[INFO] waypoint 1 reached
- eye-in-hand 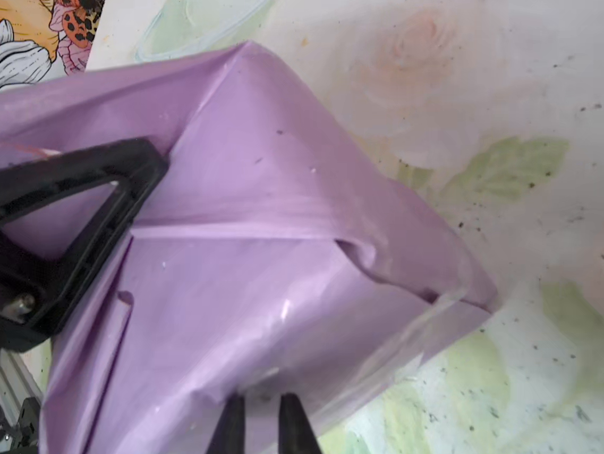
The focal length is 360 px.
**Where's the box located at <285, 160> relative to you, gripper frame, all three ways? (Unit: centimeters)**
0.7 cm to the right, 5.8 cm up and 2.3 cm forward

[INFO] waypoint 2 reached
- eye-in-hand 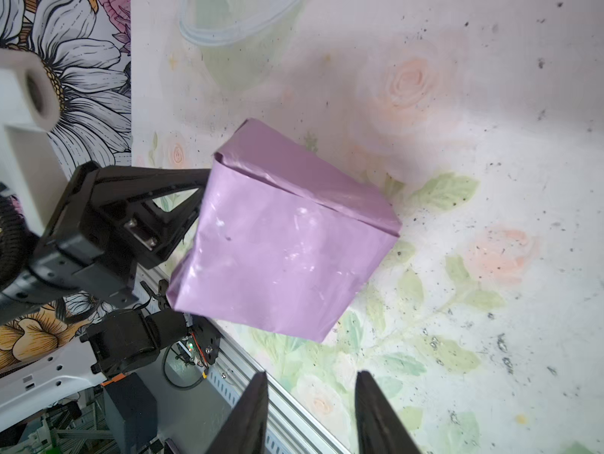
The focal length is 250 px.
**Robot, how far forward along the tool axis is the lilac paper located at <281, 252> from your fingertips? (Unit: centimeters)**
around 7.7 cm

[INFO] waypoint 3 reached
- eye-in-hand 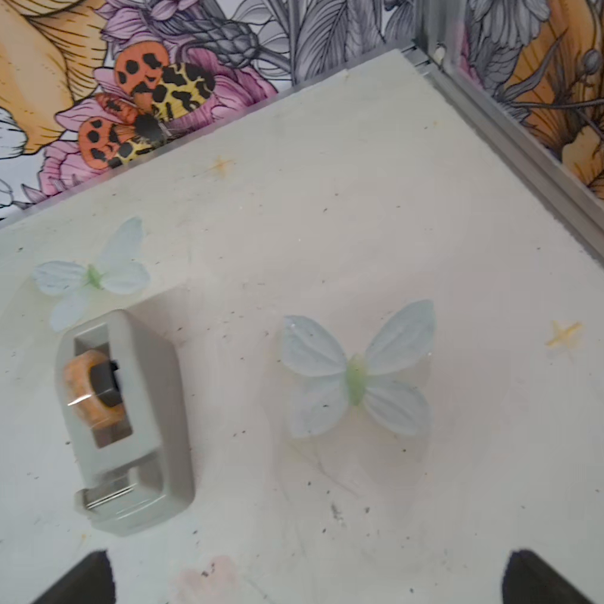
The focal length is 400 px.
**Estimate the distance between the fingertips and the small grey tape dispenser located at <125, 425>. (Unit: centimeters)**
around 16.7 cm

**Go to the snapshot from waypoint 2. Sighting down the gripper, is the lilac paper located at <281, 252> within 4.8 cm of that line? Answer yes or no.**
yes

